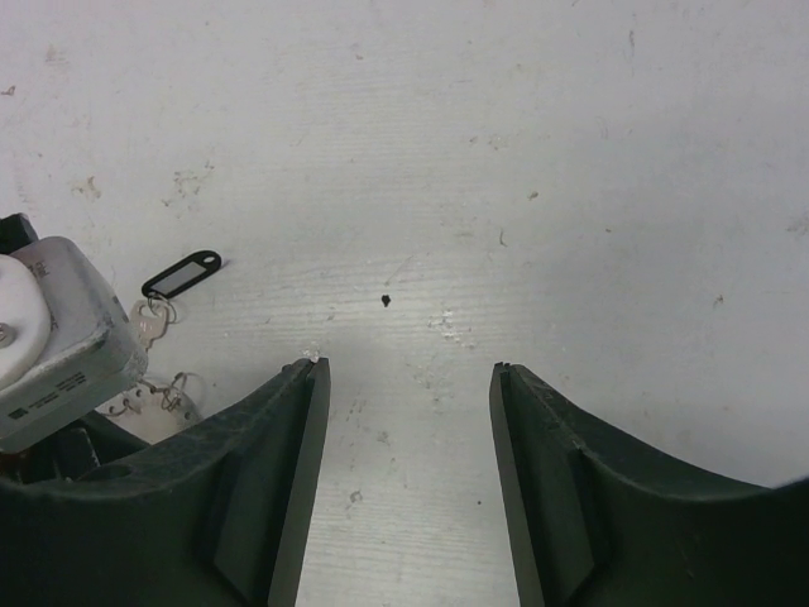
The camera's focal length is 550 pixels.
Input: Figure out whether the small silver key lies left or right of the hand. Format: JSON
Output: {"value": "left"}
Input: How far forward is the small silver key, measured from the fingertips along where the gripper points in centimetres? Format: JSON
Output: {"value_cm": 11.3}
